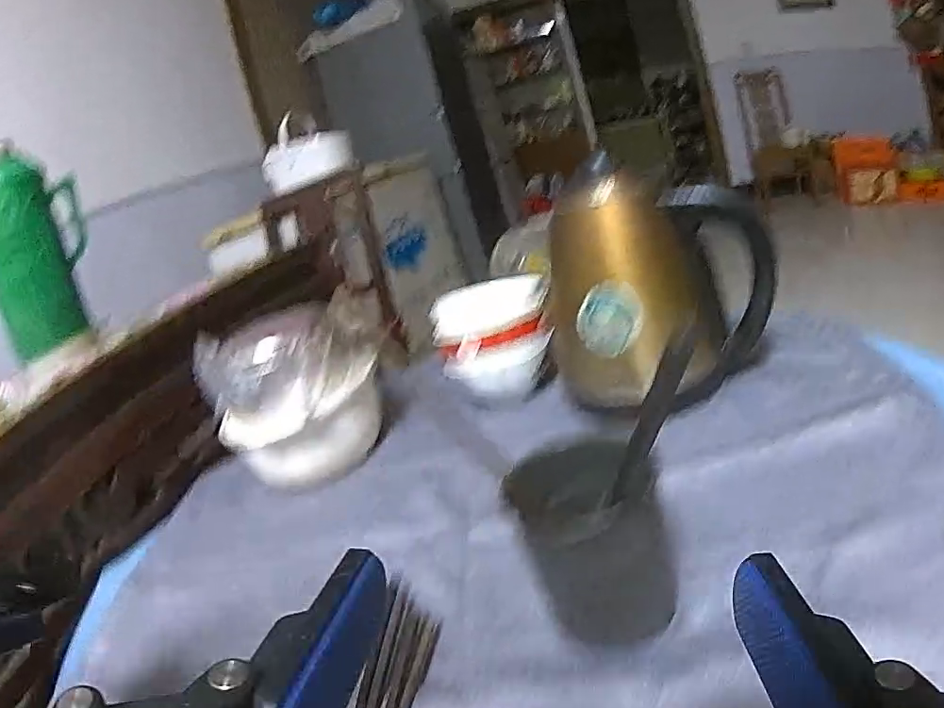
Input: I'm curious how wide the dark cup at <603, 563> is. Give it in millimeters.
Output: 66 millimeters
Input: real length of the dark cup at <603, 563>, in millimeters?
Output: 116 millimeters
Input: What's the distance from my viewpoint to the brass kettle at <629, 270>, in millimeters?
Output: 459 millimeters
